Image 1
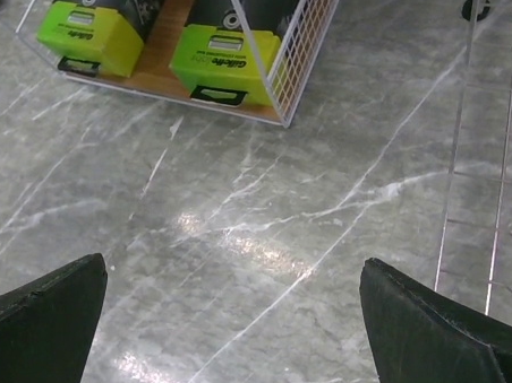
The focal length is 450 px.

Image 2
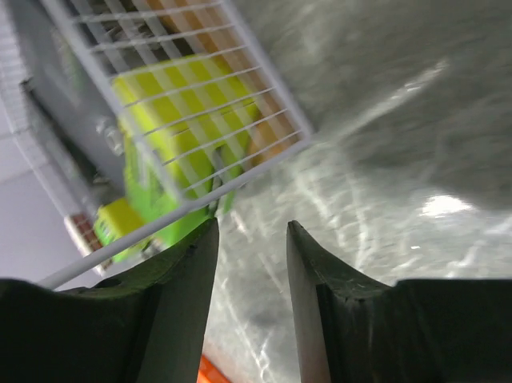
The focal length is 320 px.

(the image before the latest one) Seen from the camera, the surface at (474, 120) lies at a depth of 401 mm.
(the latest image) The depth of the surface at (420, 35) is 110 mm.
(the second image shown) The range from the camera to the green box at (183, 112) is 132 mm.
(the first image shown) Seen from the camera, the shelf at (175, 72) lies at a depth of 426 mm.
